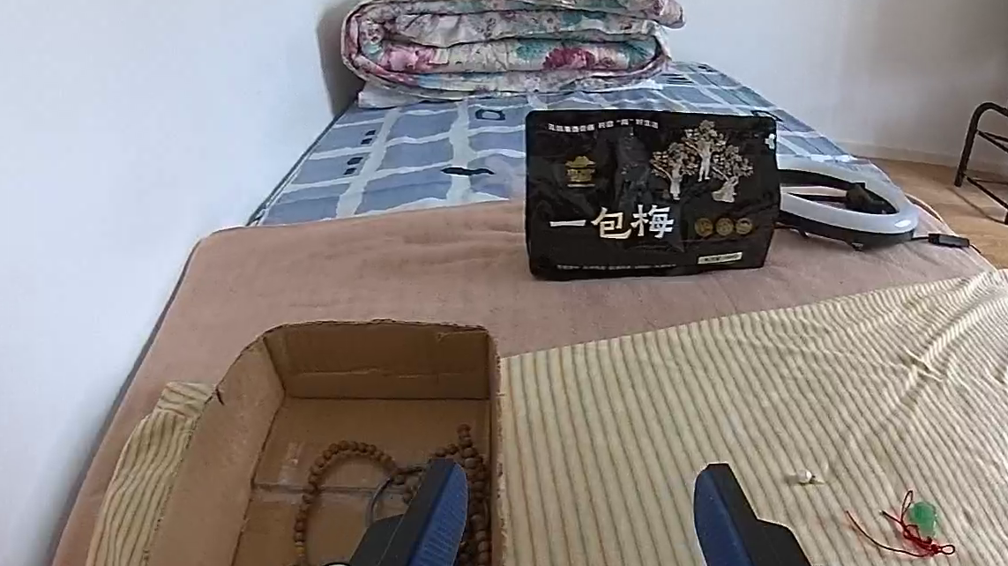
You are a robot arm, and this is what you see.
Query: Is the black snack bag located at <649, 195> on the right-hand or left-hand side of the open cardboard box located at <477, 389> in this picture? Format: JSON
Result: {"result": "right"}
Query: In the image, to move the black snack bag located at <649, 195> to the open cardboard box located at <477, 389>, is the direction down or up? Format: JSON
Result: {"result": "down"}
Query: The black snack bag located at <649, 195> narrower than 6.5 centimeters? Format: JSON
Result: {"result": false}
